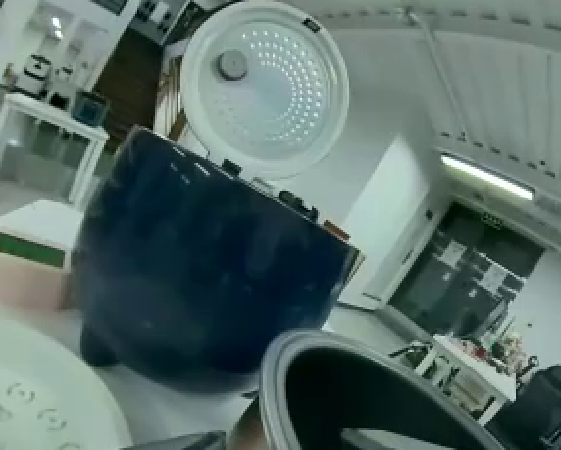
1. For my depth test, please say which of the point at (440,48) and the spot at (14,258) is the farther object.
The point at (440,48).
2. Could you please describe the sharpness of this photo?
The photo is rather soft and blurry, with little fine detail.
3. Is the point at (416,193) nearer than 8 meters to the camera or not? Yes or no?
Yes.
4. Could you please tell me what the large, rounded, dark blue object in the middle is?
A rice cooker
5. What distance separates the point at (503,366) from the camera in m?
About 1.93 meters.
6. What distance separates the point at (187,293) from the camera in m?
About 0.20 meters.
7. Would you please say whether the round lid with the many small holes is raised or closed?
The lid is raised, standing open.
